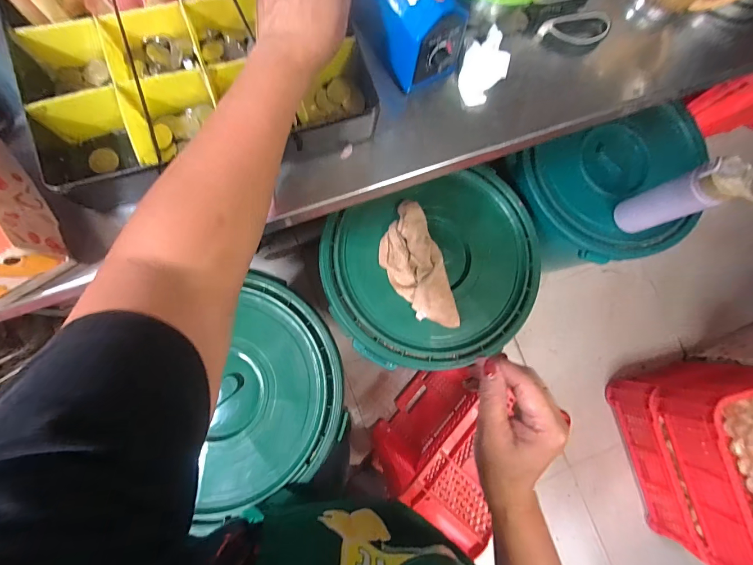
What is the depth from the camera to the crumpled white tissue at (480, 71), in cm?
40.2
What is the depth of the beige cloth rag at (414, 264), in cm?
67.3
